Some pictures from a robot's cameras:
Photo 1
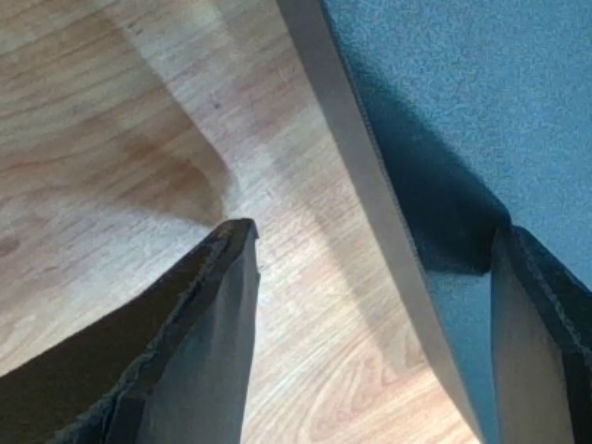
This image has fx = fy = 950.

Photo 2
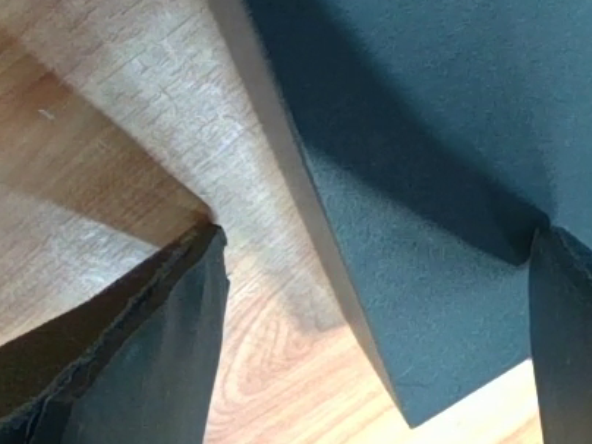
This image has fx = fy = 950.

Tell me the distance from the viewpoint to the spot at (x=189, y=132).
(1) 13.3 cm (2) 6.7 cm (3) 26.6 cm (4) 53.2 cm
(1) 13.3 cm
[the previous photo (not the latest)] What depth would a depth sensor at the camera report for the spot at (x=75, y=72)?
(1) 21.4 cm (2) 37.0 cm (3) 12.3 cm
(3) 12.3 cm
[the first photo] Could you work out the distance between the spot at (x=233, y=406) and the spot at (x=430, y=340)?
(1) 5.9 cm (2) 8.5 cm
(1) 5.9 cm
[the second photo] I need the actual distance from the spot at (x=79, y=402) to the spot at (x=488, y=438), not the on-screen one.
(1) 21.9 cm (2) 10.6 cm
(1) 21.9 cm
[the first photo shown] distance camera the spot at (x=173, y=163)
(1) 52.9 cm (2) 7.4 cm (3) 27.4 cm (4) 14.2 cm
(4) 14.2 cm
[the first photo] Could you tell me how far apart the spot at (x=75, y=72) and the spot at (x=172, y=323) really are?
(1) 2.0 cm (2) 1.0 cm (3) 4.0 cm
(3) 4.0 cm
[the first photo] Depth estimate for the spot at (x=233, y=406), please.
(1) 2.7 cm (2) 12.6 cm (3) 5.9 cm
(2) 12.6 cm
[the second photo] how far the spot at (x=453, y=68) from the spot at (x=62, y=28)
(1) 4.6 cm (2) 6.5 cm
(1) 4.6 cm
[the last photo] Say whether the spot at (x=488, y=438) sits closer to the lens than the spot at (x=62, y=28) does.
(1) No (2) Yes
(1) No
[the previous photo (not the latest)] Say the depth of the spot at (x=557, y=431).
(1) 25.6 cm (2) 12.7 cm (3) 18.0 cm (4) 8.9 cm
(4) 8.9 cm
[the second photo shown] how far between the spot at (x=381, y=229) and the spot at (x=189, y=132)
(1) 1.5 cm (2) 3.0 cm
(2) 3.0 cm
